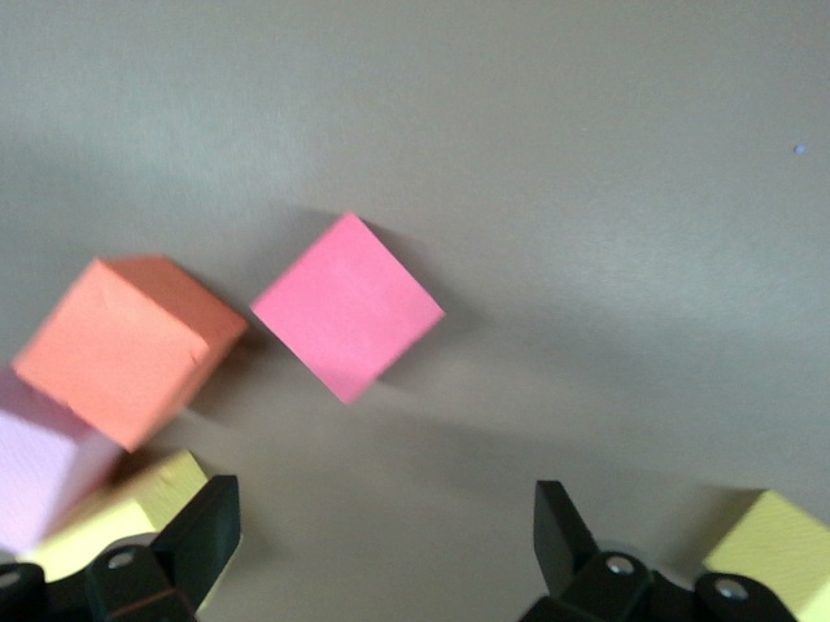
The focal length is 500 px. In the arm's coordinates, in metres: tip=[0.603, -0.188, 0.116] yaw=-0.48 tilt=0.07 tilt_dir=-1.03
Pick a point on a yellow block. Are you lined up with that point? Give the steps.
Yellow block: at (776, 544)
Going straight down, the gripper lands at: (388, 400)
Error right in the image ≈ 0.217 m
Error up in the image ≈ -0.086 m
Image right, in the arm's axes = (cos(yaw), sin(yaw)) = (cos(-0.48), sin(-0.48)) = (0.887, -0.462)
Image up, in the arm's axes = (-sin(yaw), cos(yaw)) = (0.462, 0.887)
Move = error right × image right + error up × image up = 0.217 × (0.887, -0.462) + (-0.086) × (0.462, 0.887) = (0.153, -0.177) m
Goal = tip + move = (0.603, -0.188) + (0.153, -0.177) = (0.756, -0.365) m
Length of the move = √(0.153² + (-0.177)²) = 0.234 m
Lined up (within 0.02 m)? 0.234 ≥ 0.02, so no
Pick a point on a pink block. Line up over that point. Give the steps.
Pink block: at (346, 307)
Going straight down, the gripper lands at: (388, 400)
Error right in the image ≈ -0.016 m
Error up in the image ≈ 0.059 m
Image right, in the arm's axes = (cos(yaw), sin(yaw)) = (cos(-0.48), sin(-0.48)) = (0.887, -0.462)
Image up, in the arm's axes = (-sin(yaw), cos(yaw)) = (0.462, 0.887)
Move = error right × image right + error up × image up = -0.016 × (0.887, -0.462) + 0.059 × (0.462, 0.887) = (0.013, 0.060) m
Goal = tip + move = (0.603, -0.188) + (0.013, 0.060) = (0.616, -0.128) m
Length of the move = √(0.013² + 0.060²) = 0.061 m
Already lined up (within 0.02 m)? 0.061 ≥ 0.02, so no
